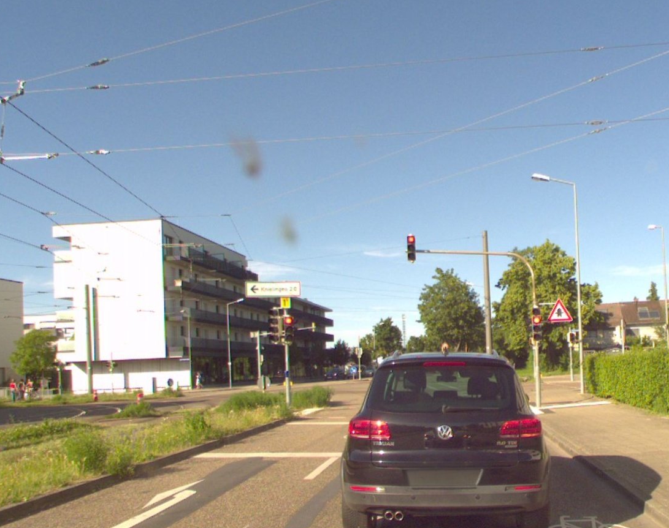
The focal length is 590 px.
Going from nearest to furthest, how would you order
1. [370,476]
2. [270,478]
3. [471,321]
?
[370,476] < [270,478] < [471,321]

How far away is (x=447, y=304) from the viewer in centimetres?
6497

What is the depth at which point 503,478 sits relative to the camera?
14.8ft

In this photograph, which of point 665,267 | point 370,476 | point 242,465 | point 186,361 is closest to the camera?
point 370,476

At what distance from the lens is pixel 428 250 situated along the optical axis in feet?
65.4

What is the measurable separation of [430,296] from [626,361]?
172 feet

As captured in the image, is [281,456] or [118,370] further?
[118,370]

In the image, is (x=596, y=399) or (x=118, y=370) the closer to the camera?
(x=596, y=399)

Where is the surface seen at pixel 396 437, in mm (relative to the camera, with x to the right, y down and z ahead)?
(519, 1390, 4717)

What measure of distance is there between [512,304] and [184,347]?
31.9m

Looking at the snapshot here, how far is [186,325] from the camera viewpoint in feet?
213

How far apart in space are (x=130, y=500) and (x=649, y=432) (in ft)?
28.6

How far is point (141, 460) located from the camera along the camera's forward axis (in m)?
9.44

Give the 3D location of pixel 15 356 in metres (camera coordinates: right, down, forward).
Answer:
(-30.71, 9.54, 65.75)

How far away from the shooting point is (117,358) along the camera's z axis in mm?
61387

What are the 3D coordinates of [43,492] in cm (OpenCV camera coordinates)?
(-326, 263, 731)

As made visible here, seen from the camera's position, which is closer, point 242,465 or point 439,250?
point 242,465

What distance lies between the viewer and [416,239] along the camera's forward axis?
19765 millimetres

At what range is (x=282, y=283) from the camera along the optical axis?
20.4 m

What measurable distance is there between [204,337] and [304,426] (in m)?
55.7

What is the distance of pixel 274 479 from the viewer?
793 cm

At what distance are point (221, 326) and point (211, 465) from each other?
198 feet

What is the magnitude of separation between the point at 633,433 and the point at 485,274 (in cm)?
4157
